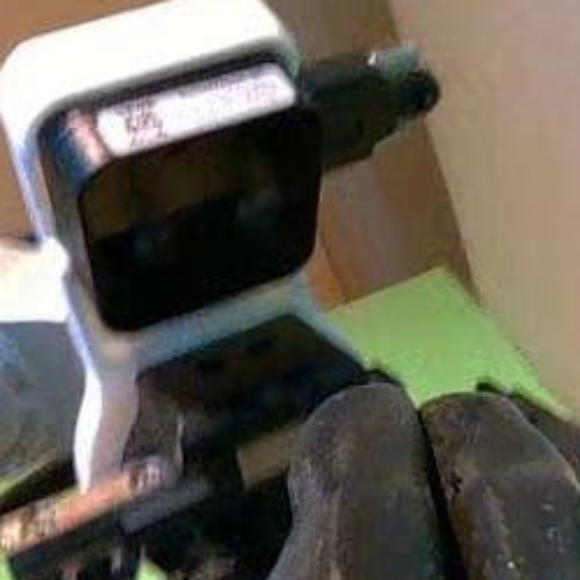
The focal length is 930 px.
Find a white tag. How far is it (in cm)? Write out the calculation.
Location: (216, 103)
Opposite edges: (99, 135), (290, 83)
Span in pixels = √((290 - 99)² + (135 - 83)²) = 198 px
True span ≈ 3.1 cm
Distance = focal length × true span / span in pixels = 930 × 3.1 / 198 = 14.6 cm
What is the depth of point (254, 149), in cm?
15.0
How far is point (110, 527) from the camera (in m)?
0.157
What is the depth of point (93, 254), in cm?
15.2
